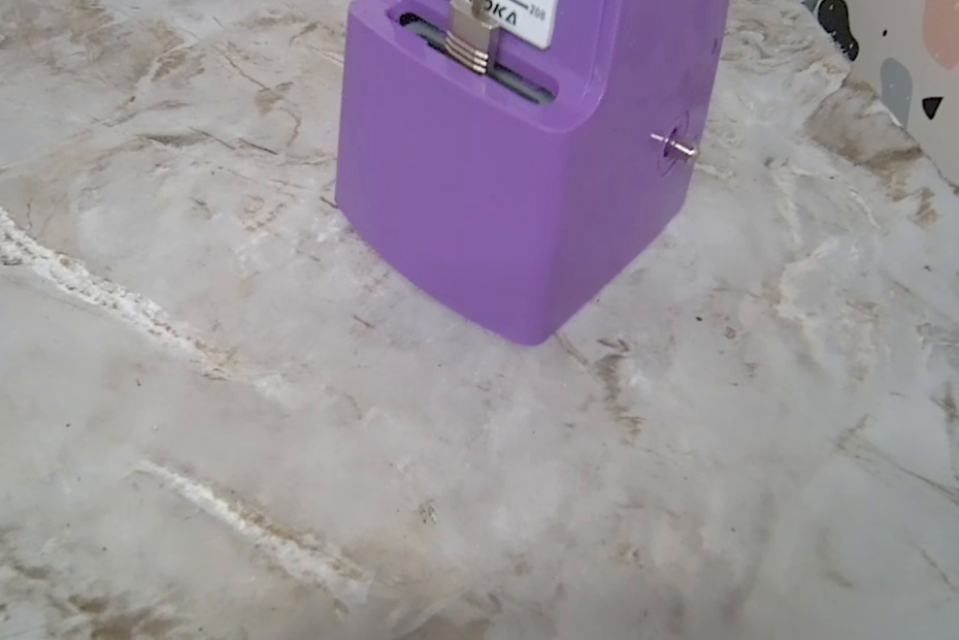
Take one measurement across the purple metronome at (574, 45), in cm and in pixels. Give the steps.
Actual span ≈ 10.7 cm
Edges: (348, 12), (717, 66)
Apparent span = √((717 − 348)² + (66 − 12)²) = 373 px
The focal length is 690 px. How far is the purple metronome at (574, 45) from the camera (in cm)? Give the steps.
Depth = focal length × actual span / apparent span = 690 × 10.7 / 373 = 19.8 cm
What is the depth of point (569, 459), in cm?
19.1
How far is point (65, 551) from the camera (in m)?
0.164
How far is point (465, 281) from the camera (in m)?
0.207
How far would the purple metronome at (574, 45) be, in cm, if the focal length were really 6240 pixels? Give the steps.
Depth = focal length × actual span / apparent span = 6240 × 10.7 / 373 = 179.0 cm
